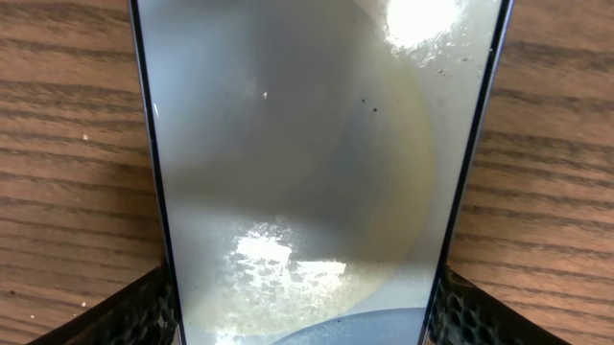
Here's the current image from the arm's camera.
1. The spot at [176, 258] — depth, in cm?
about 9.4 centimetres
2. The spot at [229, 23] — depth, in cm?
about 7.0 centimetres
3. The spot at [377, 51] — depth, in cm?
about 7.2 centimetres
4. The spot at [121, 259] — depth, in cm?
about 9.7 centimetres
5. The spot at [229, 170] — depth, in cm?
about 8.3 centimetres
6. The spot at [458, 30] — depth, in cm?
about 7.0 centimetres
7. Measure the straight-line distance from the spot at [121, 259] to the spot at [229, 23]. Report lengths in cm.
about 7.8 centimetres
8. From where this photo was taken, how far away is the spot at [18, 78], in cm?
about 7.7 centimetres
